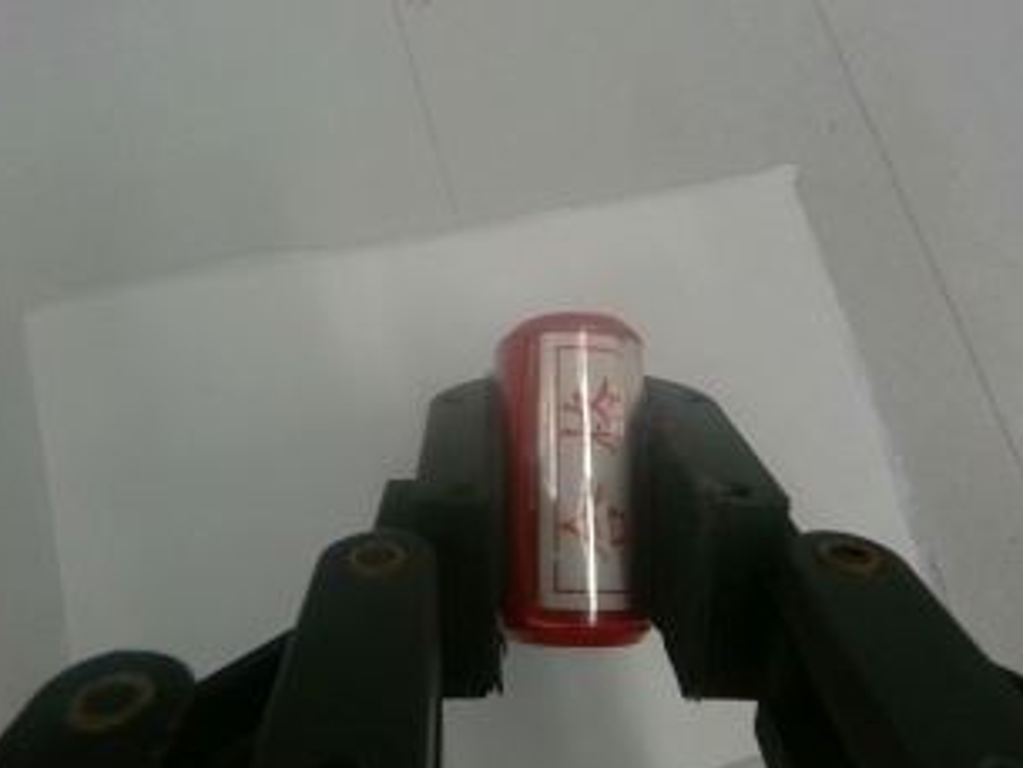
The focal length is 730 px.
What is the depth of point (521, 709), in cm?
12.4
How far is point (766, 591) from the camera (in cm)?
7.5
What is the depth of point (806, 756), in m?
0.07
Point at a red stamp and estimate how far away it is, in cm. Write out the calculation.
Pixel: (568, 474)
Edge pixels: (568, 313), (577, 645)
Span in pixels = √((577 - 568)² + (645 - 313)²) = 332 px
True span ≈ 4.2 cm
Distance = focal length · true span / span in pixels = 730 · 4.2 / 332 = 9.2 cm
